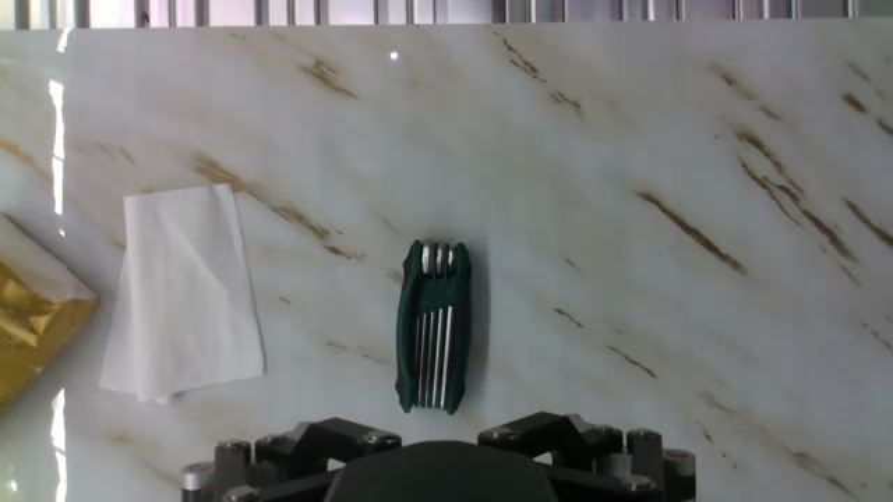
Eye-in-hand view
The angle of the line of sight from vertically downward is 1 deg.
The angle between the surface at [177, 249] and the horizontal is 7 deg.
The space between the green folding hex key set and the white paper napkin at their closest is 0.092 metres.
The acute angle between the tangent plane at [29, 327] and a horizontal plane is 25 deg.
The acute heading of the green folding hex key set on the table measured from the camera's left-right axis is 90 deg.
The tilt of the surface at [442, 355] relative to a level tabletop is 2 deg.
